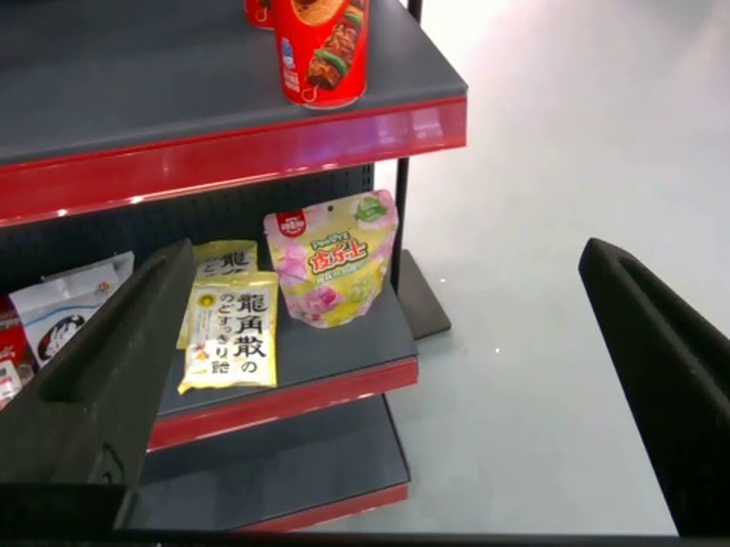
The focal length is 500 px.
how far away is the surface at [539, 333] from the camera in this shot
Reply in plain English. From the look of it, the surface at [539, 333] is 1.47 m from the camera.
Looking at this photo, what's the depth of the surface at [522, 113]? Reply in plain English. The surface at [522, 113] is at a depth of 2.09 m.
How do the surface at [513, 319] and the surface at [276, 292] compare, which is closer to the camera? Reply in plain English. Looking at the surface at [513, 319] and the surface at [276, 292], what sits nearer the lens is the surface at [276, 292].
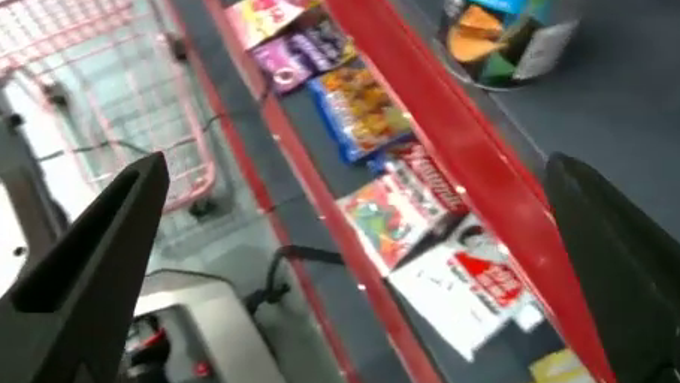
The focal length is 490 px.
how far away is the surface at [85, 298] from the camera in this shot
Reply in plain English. From the look of it, the surface at [85, 298] is 0.08 m from the camera.
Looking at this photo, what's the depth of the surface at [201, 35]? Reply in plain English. The surface at [201, 35] is at a depth of 1.42 m.
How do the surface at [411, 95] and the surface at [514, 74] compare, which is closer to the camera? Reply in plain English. Looking at the surface at [411, 95] and the surface at [514, 74], what sits nearer the lens is the surface at [514, 74].
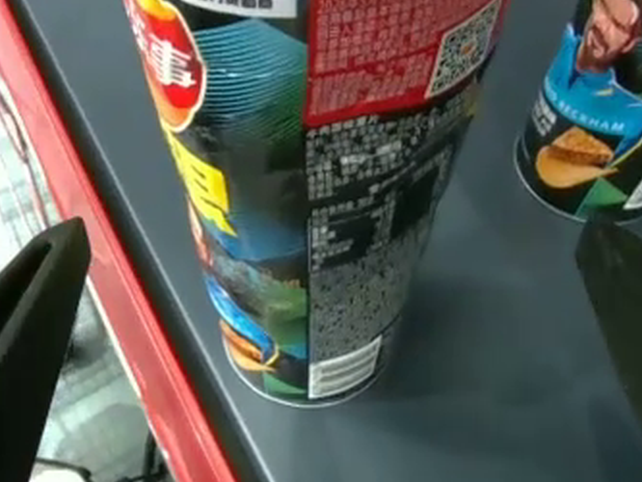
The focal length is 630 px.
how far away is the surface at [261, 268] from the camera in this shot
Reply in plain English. From the look of it, the surface at [261, 268] is 0.14 m from the camera.
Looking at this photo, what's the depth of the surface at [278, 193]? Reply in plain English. The surface at [278, 193] is at a depth of 0.12 m.
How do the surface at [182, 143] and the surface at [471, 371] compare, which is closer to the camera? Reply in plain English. Looking at the surface at [182, 143] and the surface at [471, 371], what sits nearer the lens is the surface at [182, 143].
